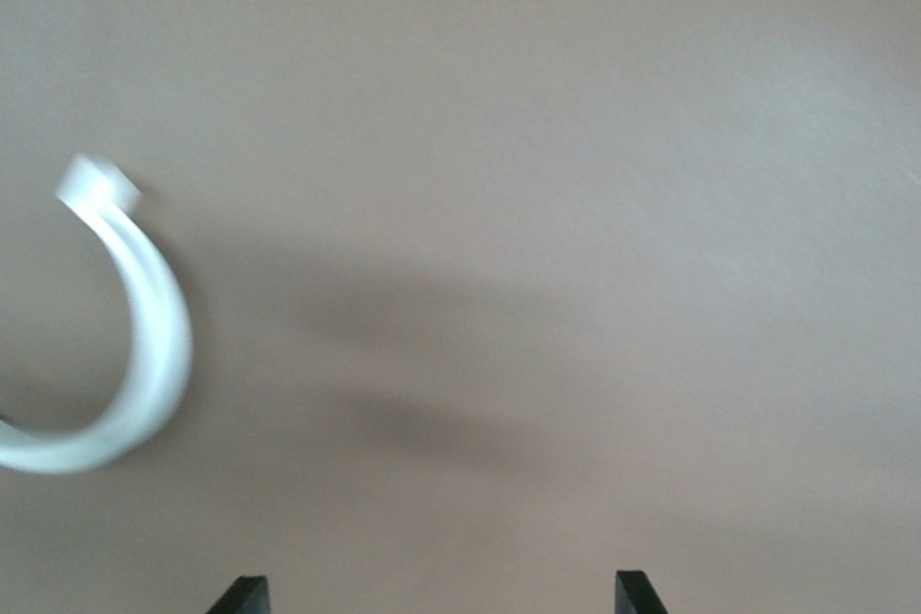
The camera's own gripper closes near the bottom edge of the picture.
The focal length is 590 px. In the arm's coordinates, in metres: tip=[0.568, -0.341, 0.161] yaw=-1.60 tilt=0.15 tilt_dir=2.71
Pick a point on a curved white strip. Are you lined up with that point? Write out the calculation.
Curved white strip: pixel (96, 191)
Where the gripper would land: (481, 409)
Gap right in the image ≈ -0.197 m
Gap up in the image ≈ 0.122 m
Image right, in the arm's axes = (cos(yaw), sin(yaw)) = (cos(-1.60), sin(-1.60)) = (-0.029, -1.000)
Image up, in the arm's axes = (-sin(yaw), cos(yaw)) = (1.000, -0.029)
Move = gap right × image right + gap up × image up = -0.197 × (-0.029, -1.000) + 0.122 × (1.000, -0.029) = (0.128, 0.193) m
Goal = tip + move = (0.568, -0.341) + (0.128, 0.193) = (0.696, -0.148) m
Length of the move = √(0.128² + 0.193²) = 0.232 m
Lined up (within 0.02 m)? 0.232 ≥ 0.02, so no
